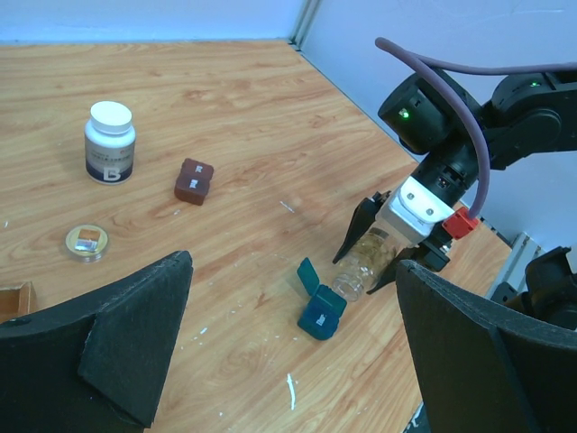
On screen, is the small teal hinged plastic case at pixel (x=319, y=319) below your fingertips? yes
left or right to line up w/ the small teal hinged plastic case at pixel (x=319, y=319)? right
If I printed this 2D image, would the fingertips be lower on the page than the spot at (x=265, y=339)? no
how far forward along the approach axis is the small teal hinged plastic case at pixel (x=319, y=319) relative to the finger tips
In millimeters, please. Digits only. 84
